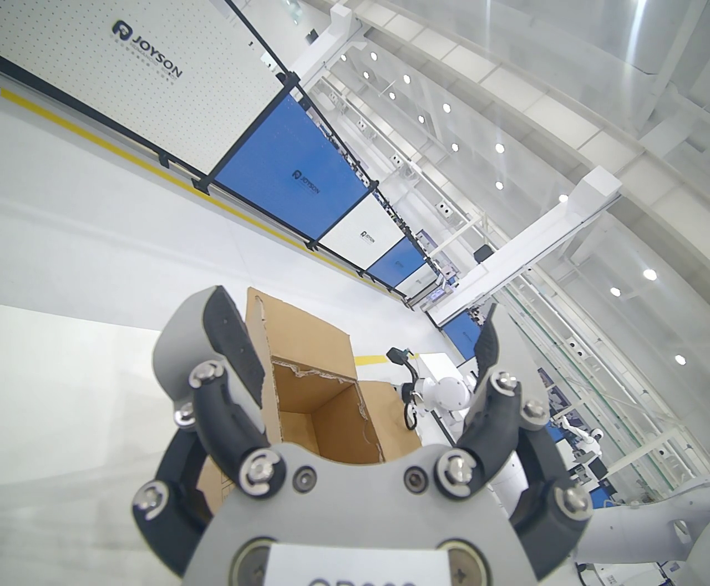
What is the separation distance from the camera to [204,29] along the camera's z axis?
1.451m

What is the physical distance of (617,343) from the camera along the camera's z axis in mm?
6126

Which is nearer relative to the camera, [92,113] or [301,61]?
[92,113]

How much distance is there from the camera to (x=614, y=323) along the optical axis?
6164 mm

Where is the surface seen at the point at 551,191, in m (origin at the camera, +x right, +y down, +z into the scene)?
(4.099, -2.200, 5.527)

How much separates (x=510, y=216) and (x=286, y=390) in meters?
7.692

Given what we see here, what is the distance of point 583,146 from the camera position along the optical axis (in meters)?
4.620

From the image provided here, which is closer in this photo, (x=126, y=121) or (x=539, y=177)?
(x=126, y=121)

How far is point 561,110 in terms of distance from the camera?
15.778ft

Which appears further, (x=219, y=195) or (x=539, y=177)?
(x=539, y=177)

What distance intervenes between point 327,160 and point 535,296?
23.483ft

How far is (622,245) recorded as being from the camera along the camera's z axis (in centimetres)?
508.5

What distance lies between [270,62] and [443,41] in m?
5.851

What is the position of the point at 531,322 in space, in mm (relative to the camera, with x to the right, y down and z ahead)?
(4816, 819, 7394)

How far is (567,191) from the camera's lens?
5297mm

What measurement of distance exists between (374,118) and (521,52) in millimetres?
3761

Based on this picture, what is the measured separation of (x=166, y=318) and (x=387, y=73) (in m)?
8.169

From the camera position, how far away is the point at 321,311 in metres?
2.551

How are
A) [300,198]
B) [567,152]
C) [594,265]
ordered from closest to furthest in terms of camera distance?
[300,198] < [567,152] < [594,265]

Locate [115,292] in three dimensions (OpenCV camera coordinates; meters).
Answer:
(-1.046, -0.005, 1.078)

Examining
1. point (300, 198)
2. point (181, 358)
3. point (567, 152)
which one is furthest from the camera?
point (567, 152)

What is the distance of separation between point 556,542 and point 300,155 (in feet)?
9.114

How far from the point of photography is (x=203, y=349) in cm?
7.6
